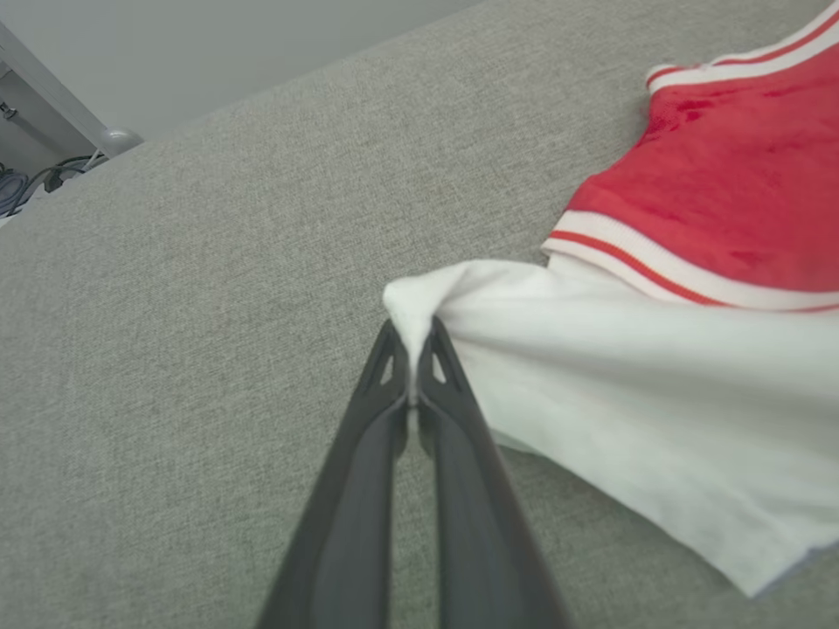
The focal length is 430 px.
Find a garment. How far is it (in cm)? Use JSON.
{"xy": [755, 420], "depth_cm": 9.9}
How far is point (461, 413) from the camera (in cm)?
7.3
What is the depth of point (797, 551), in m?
0.10
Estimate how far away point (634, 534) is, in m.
0.11
